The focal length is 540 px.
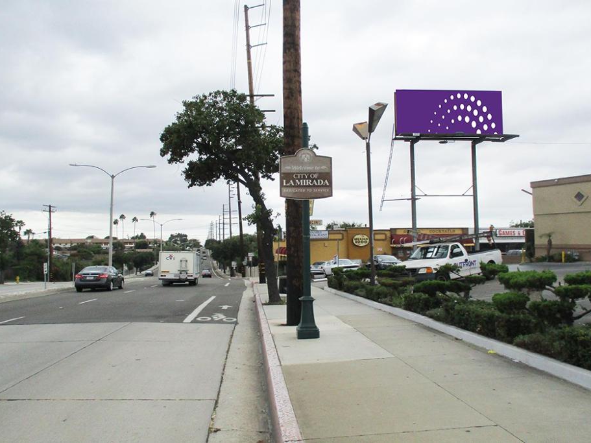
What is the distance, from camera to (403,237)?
5980 cm

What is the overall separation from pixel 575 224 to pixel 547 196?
2.88 meters

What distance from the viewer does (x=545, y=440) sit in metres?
4.40

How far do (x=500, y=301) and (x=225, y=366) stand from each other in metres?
4.34

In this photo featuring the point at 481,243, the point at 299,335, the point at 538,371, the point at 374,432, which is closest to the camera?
the point at 374,432

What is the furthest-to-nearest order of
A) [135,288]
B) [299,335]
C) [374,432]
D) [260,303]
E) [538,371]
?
1. [135,288]
2. [260,303]
3. [299,335]
4. [538,371]
5. [374,432]

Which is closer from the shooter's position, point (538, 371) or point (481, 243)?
point (538, 371)

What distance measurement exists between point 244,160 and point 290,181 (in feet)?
32.3

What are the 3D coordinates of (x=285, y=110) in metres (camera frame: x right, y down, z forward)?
(-0.23, -2.66, 12.92)

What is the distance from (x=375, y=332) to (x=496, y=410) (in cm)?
496

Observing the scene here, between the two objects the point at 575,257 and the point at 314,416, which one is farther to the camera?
the point at 575,257

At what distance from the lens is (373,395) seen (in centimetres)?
589

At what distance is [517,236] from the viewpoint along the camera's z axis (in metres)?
61.5

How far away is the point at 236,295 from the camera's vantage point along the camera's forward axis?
25.3m

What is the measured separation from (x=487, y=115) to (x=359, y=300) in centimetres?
1967

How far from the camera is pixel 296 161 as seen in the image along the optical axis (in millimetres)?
9828

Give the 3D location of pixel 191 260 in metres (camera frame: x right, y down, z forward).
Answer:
(-6.97, 2.61, 36.30)

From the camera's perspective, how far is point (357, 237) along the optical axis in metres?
60.0

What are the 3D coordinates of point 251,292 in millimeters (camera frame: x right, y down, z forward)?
(-2324, 3723, 28454)

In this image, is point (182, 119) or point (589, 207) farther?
point (589, 207)

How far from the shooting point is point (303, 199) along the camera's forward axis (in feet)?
32.4

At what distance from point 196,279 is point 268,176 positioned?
1754 centimetres

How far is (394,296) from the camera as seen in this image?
1448 cm
